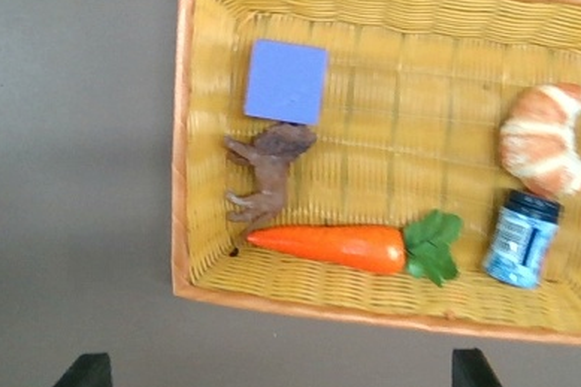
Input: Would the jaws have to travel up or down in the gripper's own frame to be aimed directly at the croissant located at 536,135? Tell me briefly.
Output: Move up.
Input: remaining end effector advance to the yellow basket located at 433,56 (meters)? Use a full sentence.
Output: Along the tool axis, the yellow basket located at 433,56 sits beyond the tool tip by 0.371 meters.
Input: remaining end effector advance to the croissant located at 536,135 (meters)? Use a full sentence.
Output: Along the tool axis, the croissant located at 536,135 sits beyond the tool tip by 0.322 meters.
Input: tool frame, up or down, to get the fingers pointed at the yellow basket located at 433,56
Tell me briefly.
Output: Move up.
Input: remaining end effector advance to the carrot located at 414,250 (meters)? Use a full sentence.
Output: Along the tool axis, the carrot located at 414,250 sits beyond the tool tip by 0.342 meters.
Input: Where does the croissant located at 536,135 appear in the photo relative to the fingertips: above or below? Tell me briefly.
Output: The croissant located at 536,135 appears above the fingertips in the photo.
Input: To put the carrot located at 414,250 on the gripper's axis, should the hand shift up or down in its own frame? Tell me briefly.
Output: Go down.
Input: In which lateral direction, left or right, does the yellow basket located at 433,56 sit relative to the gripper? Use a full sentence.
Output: With respect to the fingers, the yellow basket located at 433,56 is located on the right.
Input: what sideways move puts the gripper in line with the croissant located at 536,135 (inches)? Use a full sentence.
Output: Laterally, the croissant located at 536,135 lies away from the gripper tips by 7.6 inches right.
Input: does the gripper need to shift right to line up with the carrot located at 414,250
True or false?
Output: true
